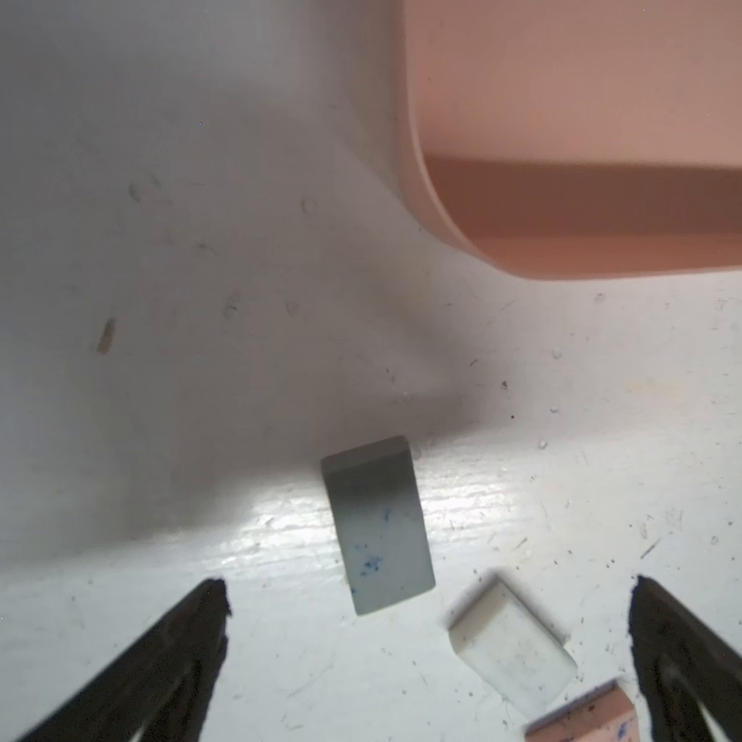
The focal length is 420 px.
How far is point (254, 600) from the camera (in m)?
0.122
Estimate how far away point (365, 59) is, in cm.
10.2
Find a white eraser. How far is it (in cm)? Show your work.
Location: (511, 642)
Opposite edges: (465, 601), (559, 695)
Span in the image = √((559 − 465)² + (695 − 601)²) = 133 px
Physical span ≈ 4.8 cm
Depth = focal length × physical span ÷ span in the image = 420 × 4.8 ÷ 133 = 15.2 cm
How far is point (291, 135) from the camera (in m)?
0.101
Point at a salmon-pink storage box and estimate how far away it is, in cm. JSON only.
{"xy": [668, 160], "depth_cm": 12.7}
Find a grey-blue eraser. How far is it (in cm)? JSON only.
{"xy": [384, 523], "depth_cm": 11.8}
